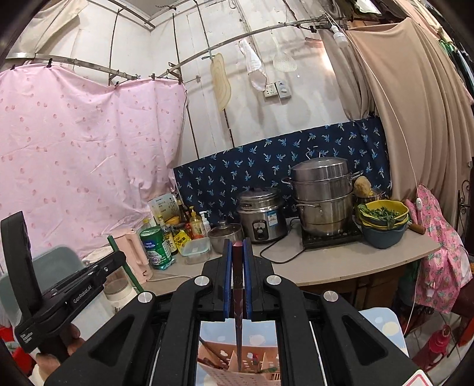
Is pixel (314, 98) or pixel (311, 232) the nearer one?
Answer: For pixel (314, 98) versus pixel (311, 232), closer to the camera is pixel (311, 232).
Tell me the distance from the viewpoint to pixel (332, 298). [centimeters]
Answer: Pixel (332, 298) is at a depth of 6.1 centimetres.
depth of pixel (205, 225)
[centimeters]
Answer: The z-distance from the camera to pixel (205, 225) is 119.0 centimetres.
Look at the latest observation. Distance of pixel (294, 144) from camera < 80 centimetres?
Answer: no
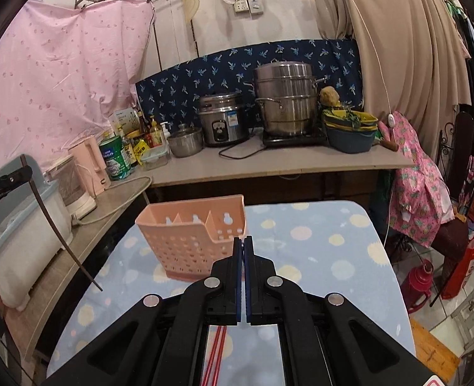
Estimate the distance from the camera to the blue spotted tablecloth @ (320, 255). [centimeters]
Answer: The distance between the lens and the blue spotted tablecloth @ (320, 255) is 34.5 centimetres.
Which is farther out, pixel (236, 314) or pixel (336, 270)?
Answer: Of pixel (236, 314) and pixel (336, 270), the one with the larger depth is pixel (336, 270).
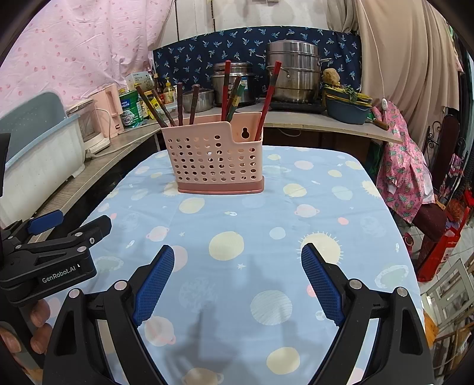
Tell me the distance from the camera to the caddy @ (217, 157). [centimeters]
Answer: The caddy @ (217, 157) appears at a camera distance of 32.4 centimetres.
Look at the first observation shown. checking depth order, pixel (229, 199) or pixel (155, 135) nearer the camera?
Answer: Checking pixel (229, 199) against pixel (155, 135), the one with less depth is pixel (155, 135).
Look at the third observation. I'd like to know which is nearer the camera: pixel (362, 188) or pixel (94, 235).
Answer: Between pixel (362, 188) and pixel (94, 235), the one more in the foreground is pixel (94, 235).
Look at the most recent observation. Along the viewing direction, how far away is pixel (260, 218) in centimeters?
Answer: Pixel (260, 218) lies at roughly 30.6 centimetres from the camera.
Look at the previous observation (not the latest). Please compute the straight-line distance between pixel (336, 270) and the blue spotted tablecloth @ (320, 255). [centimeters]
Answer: From pixel (336, 270) to the blue spotted tablecloth @ (320, 255) it is 4.9 centimetres.
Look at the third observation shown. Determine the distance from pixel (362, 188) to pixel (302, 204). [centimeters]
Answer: Measured in 3D, the distance from pixel (362, 188) to pixel (302, 204) is 16.3 centimetres.
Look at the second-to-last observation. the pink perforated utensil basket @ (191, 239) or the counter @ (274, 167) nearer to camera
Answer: Out of the pink perforated utensil basket @ (191, 239) and the counter @ (274, 167), closest to the camera is the pink perforated utensil basket.
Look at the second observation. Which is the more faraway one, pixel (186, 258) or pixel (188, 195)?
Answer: As for pixel (186, 258) and pixel (188, 195), the farther away is pixel (188, 195).
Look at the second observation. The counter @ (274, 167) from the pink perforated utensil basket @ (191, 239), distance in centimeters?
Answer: The distance separating the counter @ (274, 167) and the pink perforated utensil basket @ (191, 239) is roughly 45.3 centimetres.
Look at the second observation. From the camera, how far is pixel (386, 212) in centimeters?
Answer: The camera sees pixel (386, 212) at a depth of 74.1 centimetres.
